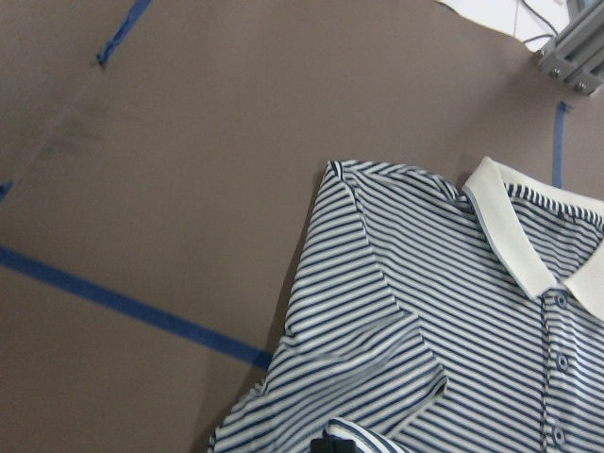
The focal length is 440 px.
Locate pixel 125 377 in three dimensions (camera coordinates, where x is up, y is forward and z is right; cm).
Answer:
(-8.5, 25.0, -10.1)

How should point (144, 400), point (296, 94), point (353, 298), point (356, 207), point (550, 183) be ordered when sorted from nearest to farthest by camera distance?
point (144, 400) → point (353, 298) → point (356, 207) → point (296, 94) → point (550, 183)

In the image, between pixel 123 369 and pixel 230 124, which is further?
pixel 230 124

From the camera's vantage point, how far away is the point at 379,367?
0.28 m

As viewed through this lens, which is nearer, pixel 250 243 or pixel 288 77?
pixel 250 243

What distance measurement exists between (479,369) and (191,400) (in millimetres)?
195

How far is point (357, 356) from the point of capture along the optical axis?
0.28 meters

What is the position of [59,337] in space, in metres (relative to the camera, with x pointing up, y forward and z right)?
(-0.062, 0.249, -0.138)

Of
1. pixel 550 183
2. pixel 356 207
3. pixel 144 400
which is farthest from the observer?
pixel 550 183

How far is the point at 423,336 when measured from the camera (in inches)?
11.87

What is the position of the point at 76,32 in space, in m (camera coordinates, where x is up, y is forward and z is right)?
(0.148, 0.329, -0.170)

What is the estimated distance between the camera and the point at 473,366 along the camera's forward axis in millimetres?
305

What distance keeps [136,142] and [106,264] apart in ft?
0.30

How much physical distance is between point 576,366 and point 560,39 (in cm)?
32.7

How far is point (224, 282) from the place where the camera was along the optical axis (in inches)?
11.30

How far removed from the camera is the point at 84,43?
1.074 feet

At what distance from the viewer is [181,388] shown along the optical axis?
0.838ft

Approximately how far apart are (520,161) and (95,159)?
356 mm

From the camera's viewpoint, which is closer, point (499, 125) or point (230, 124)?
point (230, 124)

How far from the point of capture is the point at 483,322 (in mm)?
321

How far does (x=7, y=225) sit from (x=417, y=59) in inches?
14.27

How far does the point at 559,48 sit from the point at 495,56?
70 mm

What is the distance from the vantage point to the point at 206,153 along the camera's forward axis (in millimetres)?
320
